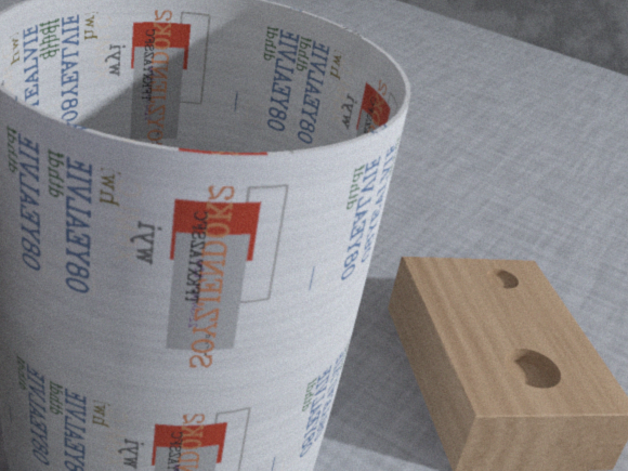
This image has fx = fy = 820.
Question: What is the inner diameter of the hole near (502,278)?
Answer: 1.3 centimetres

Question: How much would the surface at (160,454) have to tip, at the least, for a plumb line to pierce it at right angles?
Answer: 89 deg

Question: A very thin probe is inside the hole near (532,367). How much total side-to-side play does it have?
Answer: 2.1 centimetres

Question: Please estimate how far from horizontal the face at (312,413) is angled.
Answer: 89 deg

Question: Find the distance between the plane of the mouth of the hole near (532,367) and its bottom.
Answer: 0.6 centimetres

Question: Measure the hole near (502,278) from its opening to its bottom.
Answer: 0.3 centimetres

